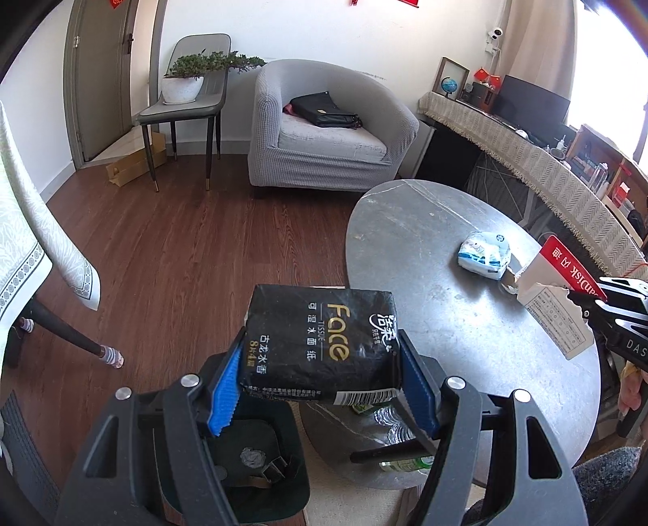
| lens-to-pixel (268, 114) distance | 77.0 cm |
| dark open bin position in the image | (258, 457) |
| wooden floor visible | Yes |
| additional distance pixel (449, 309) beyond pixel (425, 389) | 12.7 cm |
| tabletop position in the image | (466, 324) |
